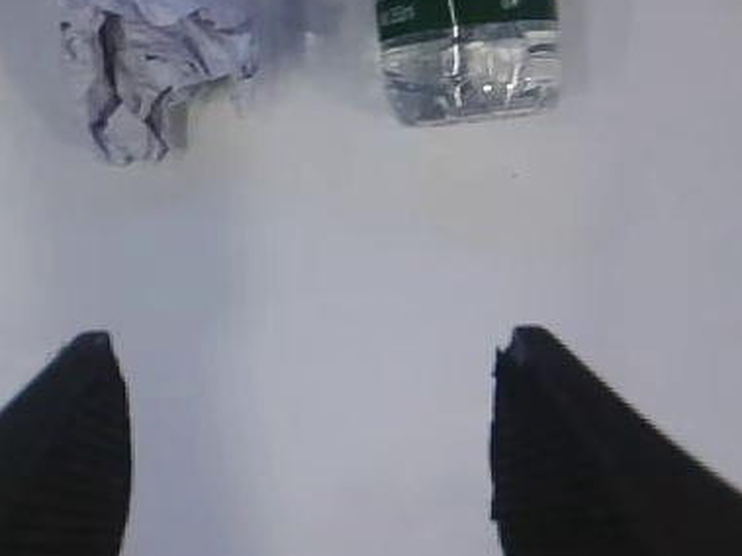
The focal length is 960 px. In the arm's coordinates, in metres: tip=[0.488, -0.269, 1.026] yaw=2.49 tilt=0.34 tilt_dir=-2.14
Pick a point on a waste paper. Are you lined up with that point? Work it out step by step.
Waste paper: at (155, 57)
Spot straight below the gripper: (315, 167)
Error right in the image: about -0.050 m
Error up in the image: about 0.040 m
Image right, in the arm's axes = (cos(yaw), sin(yaw)) = (cos(2.49), sin(2.49)) = (-0.795, 0.606)
Image up, in the arm's axes = (-sin(yaw), cos(yaw)) = (-0.606, -0.795)
Move = error right * image right + error up * image up = -0.050 * (-0.795, 0.606) + 0.040 * (-0.606, -0.795) = (0.016, -0.062) m
Target = tip + move = (0.488, -0.269) + (0.016, -0.062) = (0.504, -0.331) m
Length of the move = sqrt(0.016^2 + (-0.062)^2) = 0.064 m
Lined up (within 0.02 m)? 0.064 >= 0.02, so no
